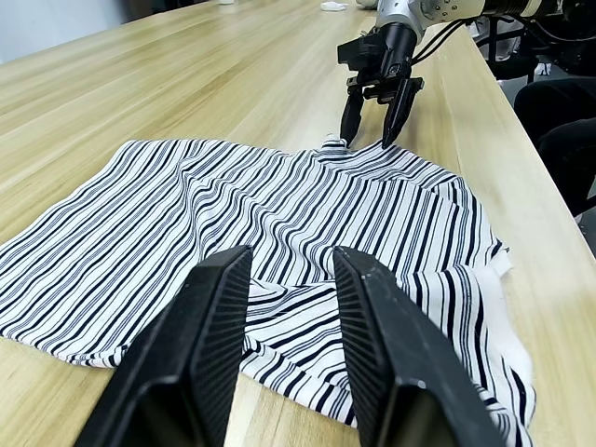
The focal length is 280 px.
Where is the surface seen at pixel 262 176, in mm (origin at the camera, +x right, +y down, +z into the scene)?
(-43, -70, 312)

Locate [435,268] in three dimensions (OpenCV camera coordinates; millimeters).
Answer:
(107, 24, 224)

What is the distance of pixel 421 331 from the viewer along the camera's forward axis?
0.189 feet

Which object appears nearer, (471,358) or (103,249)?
(471,358)

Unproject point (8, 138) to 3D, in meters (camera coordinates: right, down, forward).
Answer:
(-0.398, -0.137, 0.376)

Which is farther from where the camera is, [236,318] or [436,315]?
[436,315]

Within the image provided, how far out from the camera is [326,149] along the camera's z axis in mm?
345

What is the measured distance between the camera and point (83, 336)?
0.184 m

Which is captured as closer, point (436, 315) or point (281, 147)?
point (436, 315)

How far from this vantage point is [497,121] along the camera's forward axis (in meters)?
0.427

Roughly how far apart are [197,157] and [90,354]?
9.13 inches

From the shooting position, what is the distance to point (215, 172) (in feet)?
1.037

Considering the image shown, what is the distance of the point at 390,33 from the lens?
0.324 metres

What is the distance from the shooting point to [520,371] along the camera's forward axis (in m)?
0.168

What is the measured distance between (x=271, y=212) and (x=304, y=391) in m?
0.159

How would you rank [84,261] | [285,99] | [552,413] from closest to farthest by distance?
[552,413]
[84,261]
[285,99]

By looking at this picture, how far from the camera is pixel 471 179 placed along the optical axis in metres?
0.317

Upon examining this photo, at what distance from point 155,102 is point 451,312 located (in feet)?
1.673

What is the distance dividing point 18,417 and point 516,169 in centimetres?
48.5

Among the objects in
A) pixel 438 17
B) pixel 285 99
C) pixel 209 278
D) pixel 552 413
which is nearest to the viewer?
pixel 209 278

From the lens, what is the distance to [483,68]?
61.1cm

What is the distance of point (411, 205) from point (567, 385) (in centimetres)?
17.2

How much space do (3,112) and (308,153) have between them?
0.506 meters
